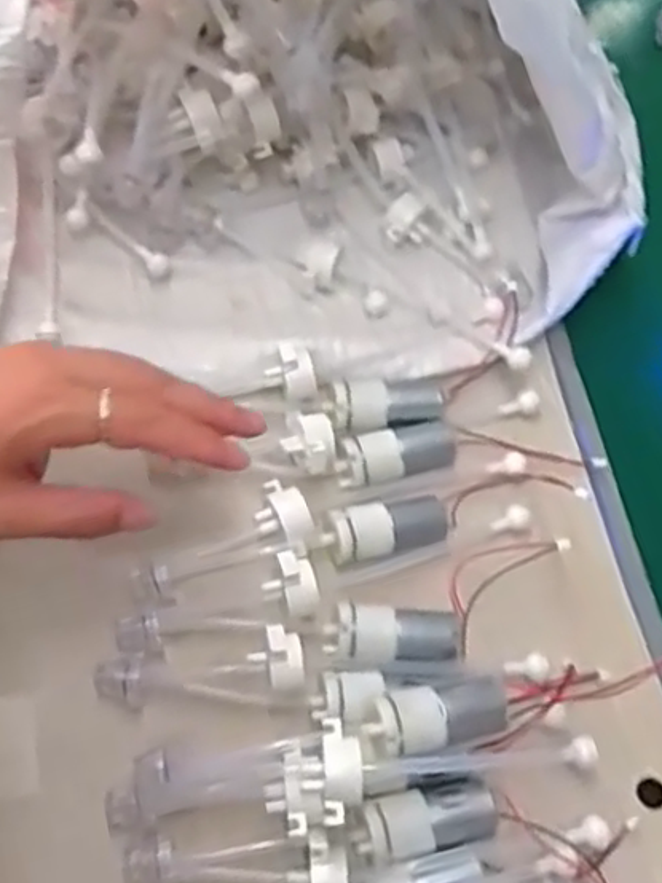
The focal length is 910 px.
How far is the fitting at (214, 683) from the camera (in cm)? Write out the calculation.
Endpoints: (95, 668), (308, 668)
Real size ≈ 9.9 cm
Size in the image = 308 − 95 = 213 px
Depth = focal length × real size / size in the image = 910 × 9.9 / 213 = 42.3 cm
